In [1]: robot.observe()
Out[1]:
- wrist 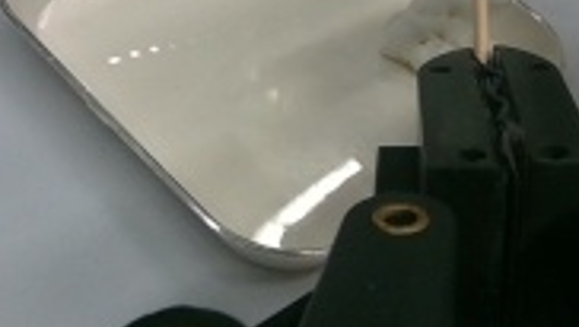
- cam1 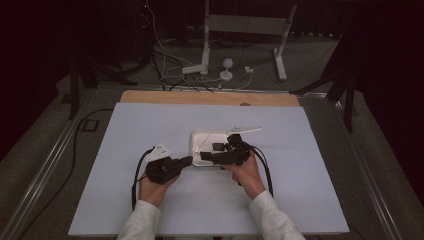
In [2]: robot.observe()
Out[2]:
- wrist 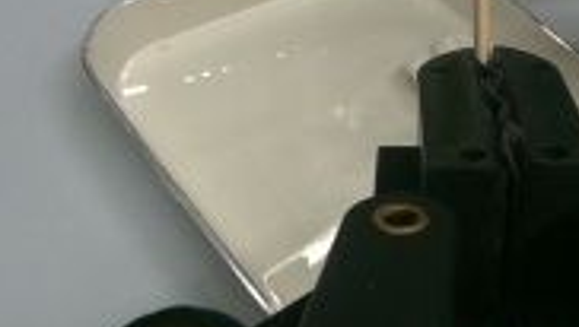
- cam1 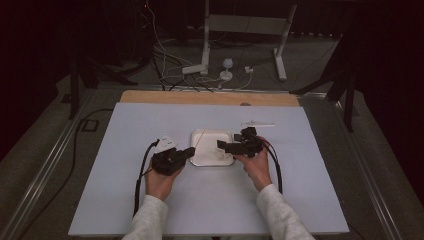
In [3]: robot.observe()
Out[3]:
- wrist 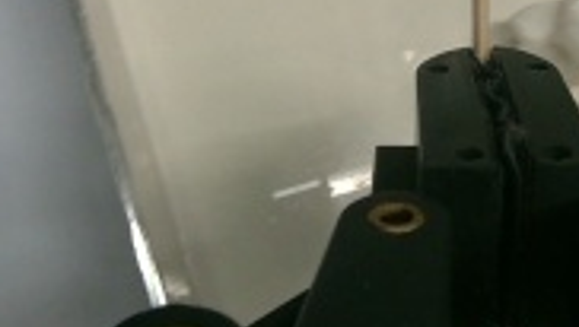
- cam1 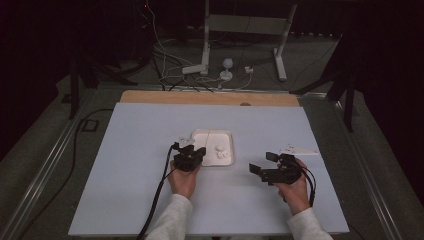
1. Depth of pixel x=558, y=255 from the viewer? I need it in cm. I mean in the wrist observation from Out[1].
8 cm
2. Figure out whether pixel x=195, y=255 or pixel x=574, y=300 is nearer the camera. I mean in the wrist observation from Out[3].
pixel x=574, y=300
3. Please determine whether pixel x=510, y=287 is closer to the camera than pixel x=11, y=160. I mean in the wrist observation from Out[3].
yep
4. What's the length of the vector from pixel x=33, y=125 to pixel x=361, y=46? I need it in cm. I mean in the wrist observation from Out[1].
11 cm
